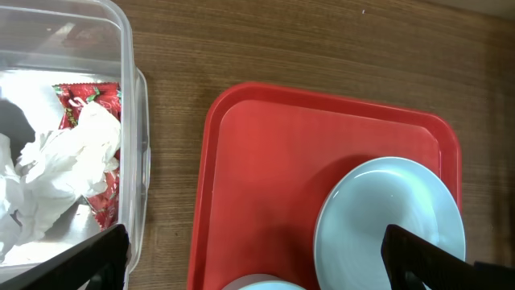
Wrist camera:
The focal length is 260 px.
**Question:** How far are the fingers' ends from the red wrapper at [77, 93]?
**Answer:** ~20.4 cm

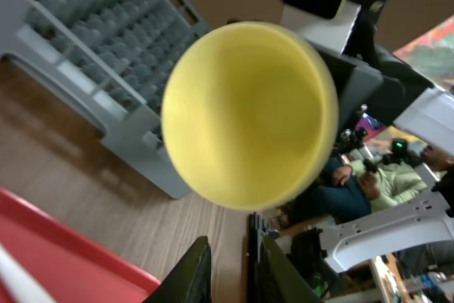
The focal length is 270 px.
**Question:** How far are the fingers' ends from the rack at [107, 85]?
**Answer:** ~33.2 cm

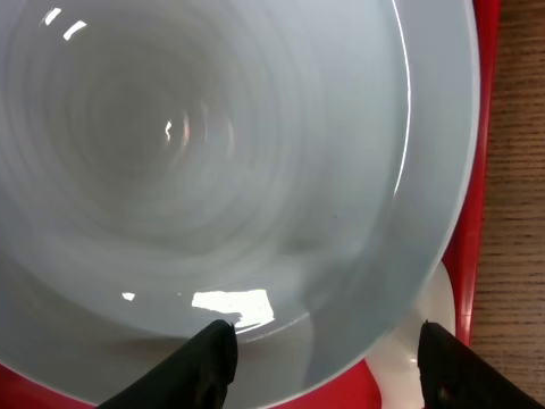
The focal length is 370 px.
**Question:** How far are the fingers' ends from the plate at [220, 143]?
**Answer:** ~6.3 cm

